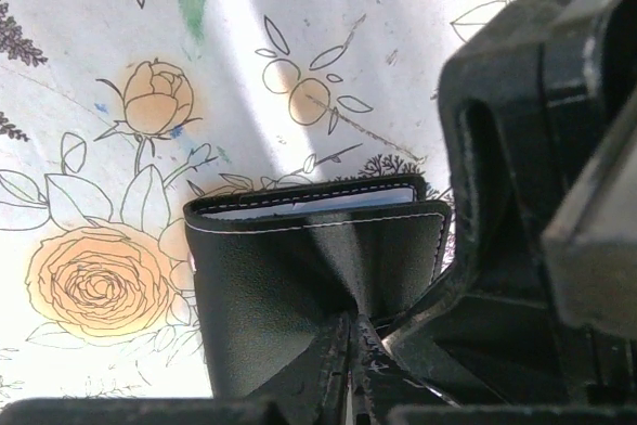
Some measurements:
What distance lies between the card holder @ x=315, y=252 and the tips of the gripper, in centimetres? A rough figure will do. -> 3 centimetres.
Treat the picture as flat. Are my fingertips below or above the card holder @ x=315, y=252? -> Below.
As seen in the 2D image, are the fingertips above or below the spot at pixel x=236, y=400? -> Above.
